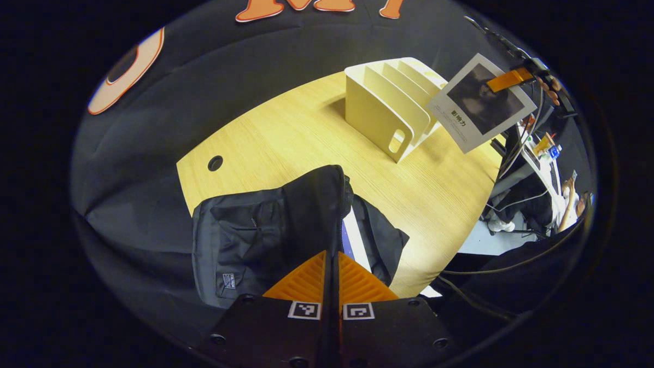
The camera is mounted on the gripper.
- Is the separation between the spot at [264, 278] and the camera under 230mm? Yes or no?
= No.
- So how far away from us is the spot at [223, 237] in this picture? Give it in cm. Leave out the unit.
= 34.2
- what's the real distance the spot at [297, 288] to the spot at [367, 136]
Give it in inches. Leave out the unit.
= 19.3
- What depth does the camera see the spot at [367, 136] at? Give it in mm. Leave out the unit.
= 495
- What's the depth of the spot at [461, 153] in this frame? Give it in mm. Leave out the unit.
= 475
